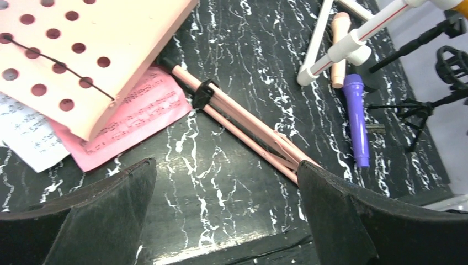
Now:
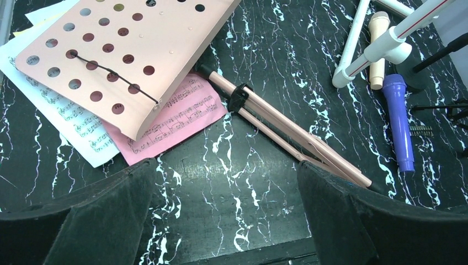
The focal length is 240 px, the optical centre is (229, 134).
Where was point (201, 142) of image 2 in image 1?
[163, 141]
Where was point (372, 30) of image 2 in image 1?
[334, 29]
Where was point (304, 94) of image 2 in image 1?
[270, 91]
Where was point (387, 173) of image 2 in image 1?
[346, 168]
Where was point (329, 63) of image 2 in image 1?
[295, 61]
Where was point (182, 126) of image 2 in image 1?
[143, 124]
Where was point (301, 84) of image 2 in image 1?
[267, 81]
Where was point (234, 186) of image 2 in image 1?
[199, 187]
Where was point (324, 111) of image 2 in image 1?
[289, 109]
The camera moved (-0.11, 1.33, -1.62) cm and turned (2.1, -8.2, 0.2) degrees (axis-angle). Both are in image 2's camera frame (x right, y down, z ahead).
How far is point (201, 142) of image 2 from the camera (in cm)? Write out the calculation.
In image 1: (163, 141)
Lens distortion: small
Without the rotation = (163, 141) rotated by (-2.1, 8.2, -0.2) degrees = (199, 150)
Parallax in y = 150 - 142 = 8 px, too small to triangulate
Estimated depth ≈ 44.6 cm
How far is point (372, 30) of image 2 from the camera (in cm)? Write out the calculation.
In image 1: (334, 29)
Lens distortion: small
Without the rotation = (334, 29) rotated by (-2.1, 8.2, -0.2) degrees = (375, 31)
Parallax in x = 375 - 372 = 3 px, too small to triangulate
Estimated depth ≈ 63.0 cm
